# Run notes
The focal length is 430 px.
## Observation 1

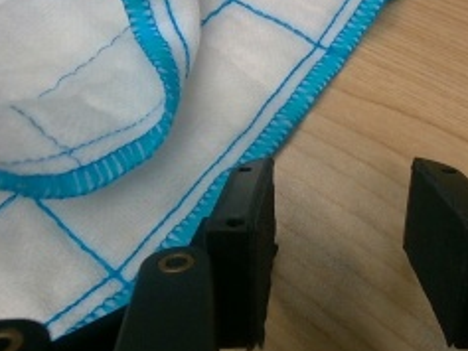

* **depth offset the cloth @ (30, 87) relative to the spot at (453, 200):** 75mm
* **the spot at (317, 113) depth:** 132mm
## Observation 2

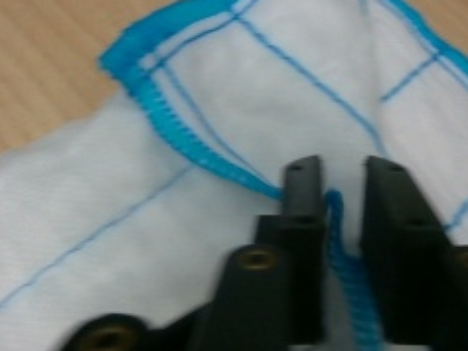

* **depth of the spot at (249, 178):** 108mm
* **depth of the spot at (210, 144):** 113mm
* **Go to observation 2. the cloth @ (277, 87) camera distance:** 121mm
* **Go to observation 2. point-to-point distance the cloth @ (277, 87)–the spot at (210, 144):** 26mm
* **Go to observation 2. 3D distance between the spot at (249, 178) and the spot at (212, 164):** 10mm
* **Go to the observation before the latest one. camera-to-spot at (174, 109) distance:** 132mm
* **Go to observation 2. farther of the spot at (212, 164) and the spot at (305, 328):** the spot at (212, 164)
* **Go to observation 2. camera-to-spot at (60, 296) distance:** 95mm
